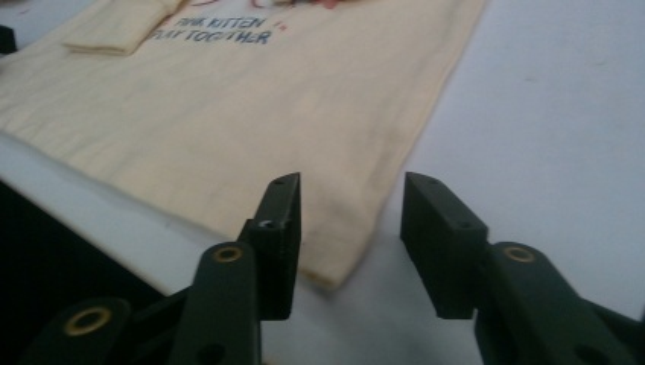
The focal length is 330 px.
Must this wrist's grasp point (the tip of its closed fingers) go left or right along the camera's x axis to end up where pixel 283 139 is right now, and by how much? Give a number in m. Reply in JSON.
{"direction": "left", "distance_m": 0.026}

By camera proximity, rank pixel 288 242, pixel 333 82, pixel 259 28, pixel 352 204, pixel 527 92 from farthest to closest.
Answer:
pixel 259 28 → pixel 333 82 → pixel 527 92 → pixel 352 204 → pixel 288 242

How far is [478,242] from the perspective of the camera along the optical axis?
6.6cm

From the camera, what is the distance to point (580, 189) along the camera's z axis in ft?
0.337

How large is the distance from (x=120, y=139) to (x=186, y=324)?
0.160m

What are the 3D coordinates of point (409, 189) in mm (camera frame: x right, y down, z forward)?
(24, 2, 89)

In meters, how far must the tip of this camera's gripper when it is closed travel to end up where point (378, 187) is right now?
0.015

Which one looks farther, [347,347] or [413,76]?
[413,76]

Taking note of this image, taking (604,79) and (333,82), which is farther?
(333,82)

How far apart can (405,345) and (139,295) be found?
0.096 m

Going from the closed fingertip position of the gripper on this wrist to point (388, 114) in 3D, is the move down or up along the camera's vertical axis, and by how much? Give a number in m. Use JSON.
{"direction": "up", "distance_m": 0.033}

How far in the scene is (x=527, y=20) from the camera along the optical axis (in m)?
0.157

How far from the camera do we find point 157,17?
25.7 cm

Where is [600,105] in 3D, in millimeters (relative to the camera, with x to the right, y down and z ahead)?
(102, -28, 120)

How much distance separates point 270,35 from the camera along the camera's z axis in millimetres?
207

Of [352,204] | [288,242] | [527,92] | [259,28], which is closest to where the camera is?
[288,242]

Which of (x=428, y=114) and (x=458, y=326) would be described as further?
(x=428, y=114)

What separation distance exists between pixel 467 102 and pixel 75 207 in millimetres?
181

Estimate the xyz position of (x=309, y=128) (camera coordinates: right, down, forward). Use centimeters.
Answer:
(-0.5, -2.3, 14.4)

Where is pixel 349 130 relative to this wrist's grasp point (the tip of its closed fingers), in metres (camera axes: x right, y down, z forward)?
(0.002, -0.028, 0.023)

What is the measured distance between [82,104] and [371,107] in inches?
7.43

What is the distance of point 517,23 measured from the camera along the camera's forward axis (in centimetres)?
15.7

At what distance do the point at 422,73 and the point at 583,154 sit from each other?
0.072 m

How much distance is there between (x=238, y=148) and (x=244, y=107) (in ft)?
0.105

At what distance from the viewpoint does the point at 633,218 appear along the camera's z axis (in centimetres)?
9.5

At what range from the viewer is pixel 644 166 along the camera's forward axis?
0.336ft

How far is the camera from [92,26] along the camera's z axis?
276mm
